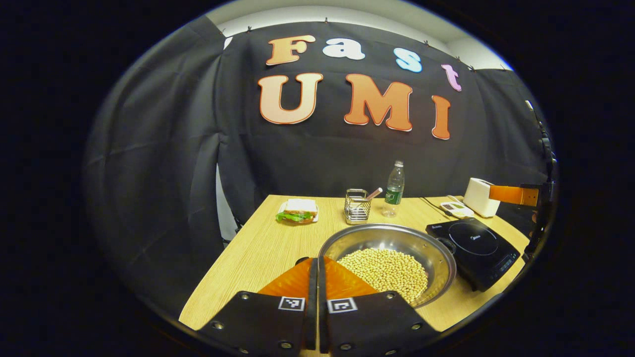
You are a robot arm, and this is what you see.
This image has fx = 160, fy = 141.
How far off is the point at (274, 186) from whoever took this picture? Tell me briefly.
Estimated at 85.1 centimeters.
Is the point at (412, 182) at less than 200 centimeters from the camera? Return a boolean.
True
Compute the depth of the point at (219, 172) in camera coordinates. Tell me briefly.
Looks like 70.1 centimeters.
what depth is the point at (239, 222) at
Tell me briefly.
Roughly 82.9 centimeters from the viewpoint.
Verify: the point at (222, 223) has smaller depth from the camera than the point at (279, 269). Return a boolean.
False
At what distance from the camera does the point at (274, 150) appear? Tell me briefly.
Close to 78.2 centimeters.
